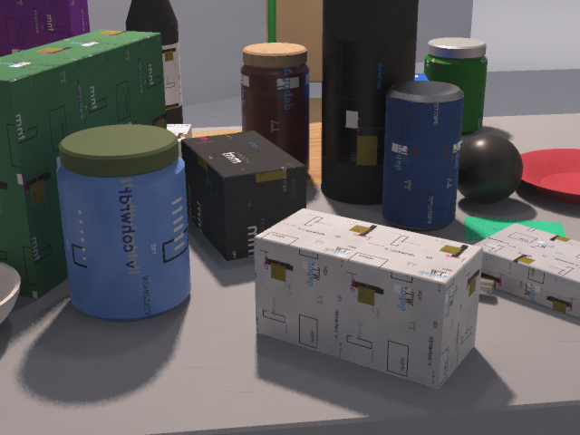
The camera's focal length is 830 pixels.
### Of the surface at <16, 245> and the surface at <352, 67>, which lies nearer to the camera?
surface at <16, 245>

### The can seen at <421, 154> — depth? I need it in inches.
27.8

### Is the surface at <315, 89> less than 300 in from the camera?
yes

